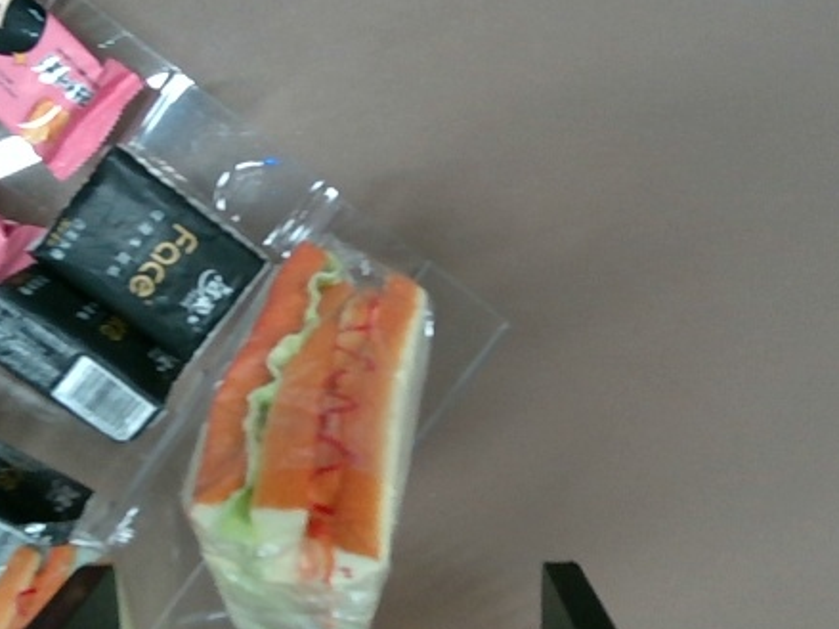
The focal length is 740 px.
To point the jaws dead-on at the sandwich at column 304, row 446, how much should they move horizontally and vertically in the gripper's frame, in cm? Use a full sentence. Aligning the claw with the sandwich at column 304, row 446 in the gripper frame takes 0.9 centimetres to the left and 2.1 centimetres up.
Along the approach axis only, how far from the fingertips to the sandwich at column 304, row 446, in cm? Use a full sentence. Along where the gripper points, the separation between its tips and the sandwich at column 304, row 446 is 2.1 centimetres.
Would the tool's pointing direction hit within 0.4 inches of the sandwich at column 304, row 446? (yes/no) No.
